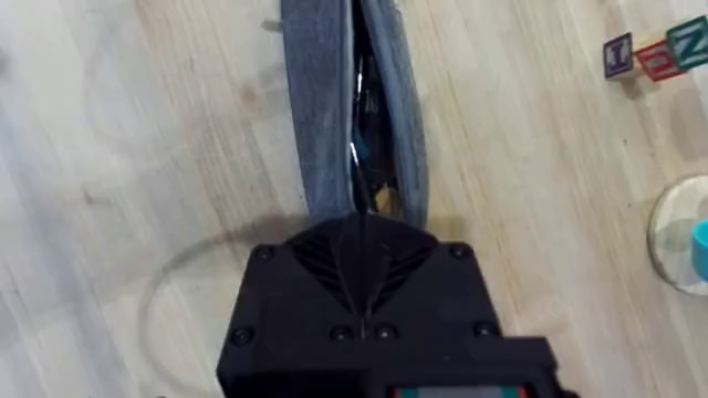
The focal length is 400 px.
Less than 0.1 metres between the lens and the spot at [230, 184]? No.
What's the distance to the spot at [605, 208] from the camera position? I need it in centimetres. 34
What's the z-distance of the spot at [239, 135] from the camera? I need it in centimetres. 29
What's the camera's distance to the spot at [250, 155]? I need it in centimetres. 29
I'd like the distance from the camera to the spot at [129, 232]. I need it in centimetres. 28
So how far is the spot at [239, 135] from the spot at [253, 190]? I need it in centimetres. 4
